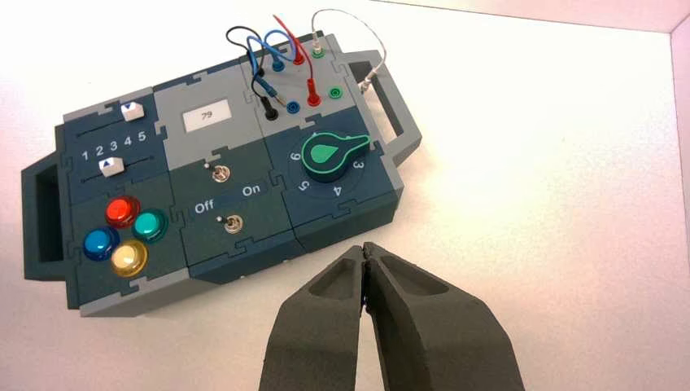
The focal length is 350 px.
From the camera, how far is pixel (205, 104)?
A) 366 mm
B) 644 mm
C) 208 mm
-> A
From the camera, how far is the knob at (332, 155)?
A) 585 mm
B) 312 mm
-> B
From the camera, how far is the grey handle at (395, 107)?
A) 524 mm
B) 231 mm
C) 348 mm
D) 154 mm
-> C
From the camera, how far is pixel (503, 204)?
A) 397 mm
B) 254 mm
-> A
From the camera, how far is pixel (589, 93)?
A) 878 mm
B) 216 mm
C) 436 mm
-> C
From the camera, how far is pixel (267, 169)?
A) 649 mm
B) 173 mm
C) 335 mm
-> C
